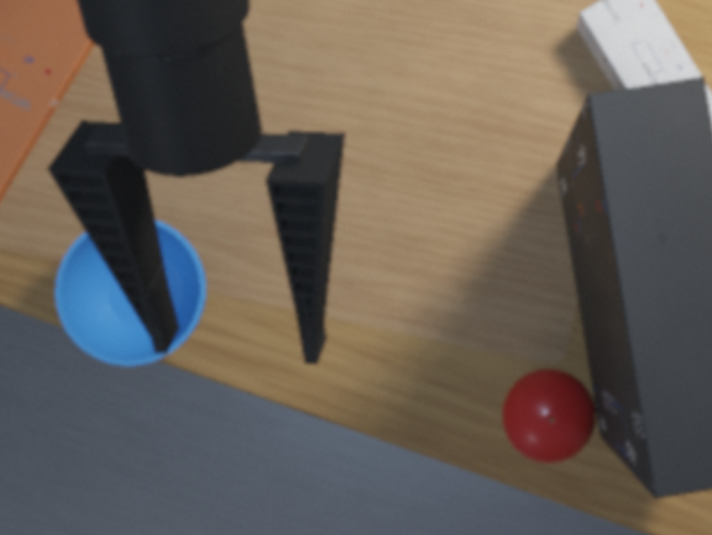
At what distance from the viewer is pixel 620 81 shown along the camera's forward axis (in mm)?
792

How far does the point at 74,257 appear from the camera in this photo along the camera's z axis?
32.62 inches

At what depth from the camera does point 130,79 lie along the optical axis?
49.2cm

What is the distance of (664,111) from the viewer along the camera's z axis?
21.84 inches

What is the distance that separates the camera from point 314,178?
51.9cm

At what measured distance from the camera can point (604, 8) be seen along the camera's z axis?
0.79 metres
